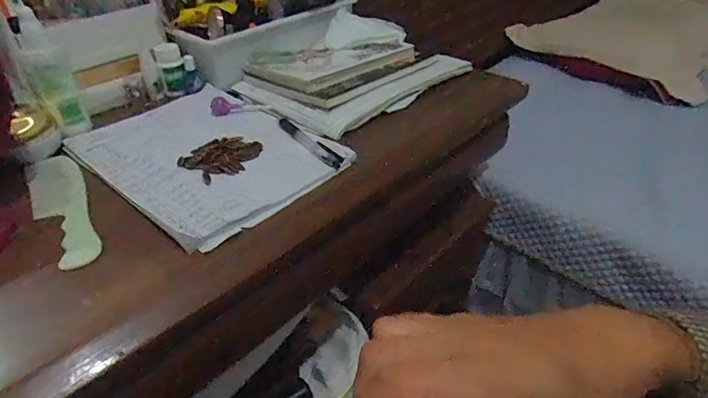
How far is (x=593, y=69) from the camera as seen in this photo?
45.31 inches

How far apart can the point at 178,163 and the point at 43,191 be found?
0.14 metres

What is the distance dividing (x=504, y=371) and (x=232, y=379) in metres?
0.48

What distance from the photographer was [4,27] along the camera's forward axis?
1.791 feet

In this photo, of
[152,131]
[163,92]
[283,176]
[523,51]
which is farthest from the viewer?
[523,51]

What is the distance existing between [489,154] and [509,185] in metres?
0.07

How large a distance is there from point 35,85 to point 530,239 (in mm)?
760

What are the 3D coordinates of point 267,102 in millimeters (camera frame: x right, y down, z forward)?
(-114, -128, 639)

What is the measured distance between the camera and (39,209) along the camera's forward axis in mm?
476

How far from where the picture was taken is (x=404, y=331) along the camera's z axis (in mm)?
245

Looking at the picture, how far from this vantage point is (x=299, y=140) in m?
0.57

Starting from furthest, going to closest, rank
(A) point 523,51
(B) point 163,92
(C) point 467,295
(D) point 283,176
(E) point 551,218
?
(A) point 523,51 > (C) point 467,295 > (E) point 551,218 > (B) point 163,92 > (D) point 283,176

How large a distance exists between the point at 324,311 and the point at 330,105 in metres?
0.29

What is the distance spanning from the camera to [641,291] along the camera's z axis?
74.0 centimetres

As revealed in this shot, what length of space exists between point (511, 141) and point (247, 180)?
0.46m

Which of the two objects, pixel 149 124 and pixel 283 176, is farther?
pixel 149 124

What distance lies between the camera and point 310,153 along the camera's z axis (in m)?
0.54

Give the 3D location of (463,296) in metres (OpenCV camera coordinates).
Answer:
(0.209, 0.187, 0.923)

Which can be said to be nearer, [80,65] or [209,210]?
[209,210]

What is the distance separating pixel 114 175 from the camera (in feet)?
1.70

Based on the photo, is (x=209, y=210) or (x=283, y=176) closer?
(x=209, y=210)

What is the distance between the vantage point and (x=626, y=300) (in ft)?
2.51

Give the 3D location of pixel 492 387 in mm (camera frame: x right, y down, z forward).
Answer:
(60, 82, 211)
